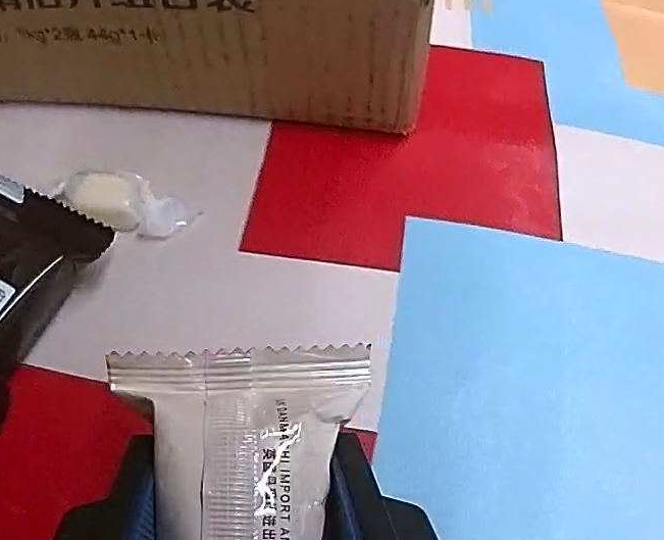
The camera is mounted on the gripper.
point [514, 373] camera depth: 16.3 centimetres
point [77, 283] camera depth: 17.5 centimetres
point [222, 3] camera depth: 16.1 centimetres
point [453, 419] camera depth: 15.6 centimetres
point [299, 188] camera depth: 19.3 centimetres
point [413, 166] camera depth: 19.8 centimetres
